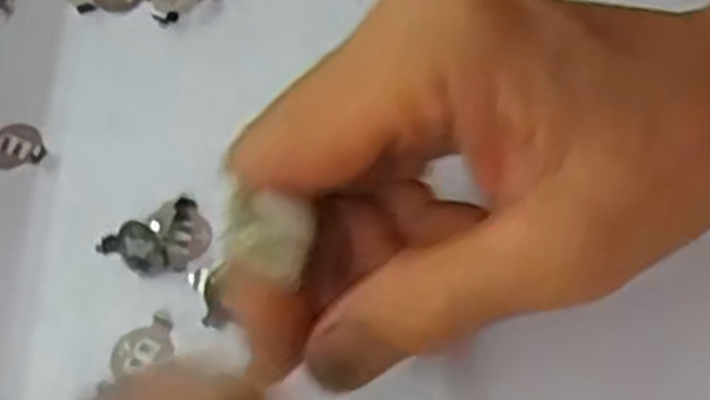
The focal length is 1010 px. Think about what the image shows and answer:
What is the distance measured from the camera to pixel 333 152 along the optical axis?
199mm

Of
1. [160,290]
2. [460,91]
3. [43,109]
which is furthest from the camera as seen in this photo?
[43,109]

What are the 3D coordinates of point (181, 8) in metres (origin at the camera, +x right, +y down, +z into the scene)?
(-0.055, -0.061, 0.327)

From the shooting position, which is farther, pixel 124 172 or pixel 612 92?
pixel 124 172

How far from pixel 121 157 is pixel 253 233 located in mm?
109

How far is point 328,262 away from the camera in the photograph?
0.24 meters

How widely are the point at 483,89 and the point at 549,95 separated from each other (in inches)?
0.51

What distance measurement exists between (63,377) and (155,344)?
27 mm

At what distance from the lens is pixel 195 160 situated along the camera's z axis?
29.8 cm

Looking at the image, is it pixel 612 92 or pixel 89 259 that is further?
pixel 89 259

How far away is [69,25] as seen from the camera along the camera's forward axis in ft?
1.08

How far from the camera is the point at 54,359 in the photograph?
0.28m

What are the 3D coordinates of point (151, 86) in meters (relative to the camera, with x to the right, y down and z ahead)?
(-0.062, -0.035, 0.314)

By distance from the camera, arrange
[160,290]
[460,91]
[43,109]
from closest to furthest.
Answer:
[460,91]
[160,290]
[43,109]

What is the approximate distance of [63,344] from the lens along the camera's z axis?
28.2 cm

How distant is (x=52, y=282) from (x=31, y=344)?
0.058 ft

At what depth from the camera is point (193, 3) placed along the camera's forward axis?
1.076 ft

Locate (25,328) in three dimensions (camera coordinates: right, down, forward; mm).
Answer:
(-90, 35, 288)

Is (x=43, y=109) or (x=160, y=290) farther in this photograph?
(x=43, y=109)

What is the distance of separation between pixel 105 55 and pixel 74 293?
3.11 inches

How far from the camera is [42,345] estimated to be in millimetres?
284

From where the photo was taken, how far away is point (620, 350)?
0.26 metres

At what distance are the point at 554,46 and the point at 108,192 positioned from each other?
15.4 centimetres
